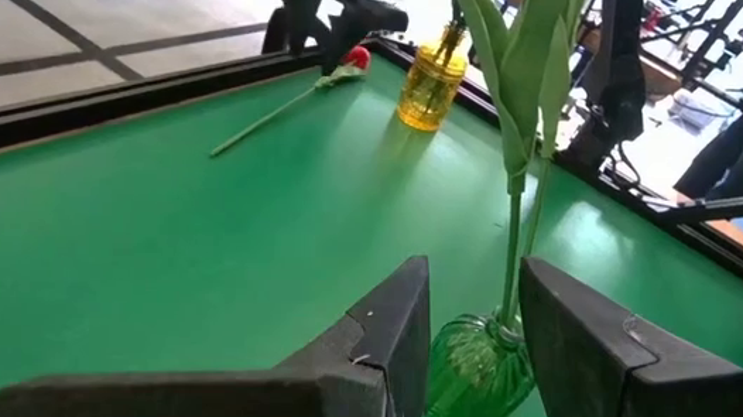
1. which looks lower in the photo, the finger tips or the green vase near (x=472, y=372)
the green vase near (x=472, y=372)
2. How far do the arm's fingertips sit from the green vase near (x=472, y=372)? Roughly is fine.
0.18m
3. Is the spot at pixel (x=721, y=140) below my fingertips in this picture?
no
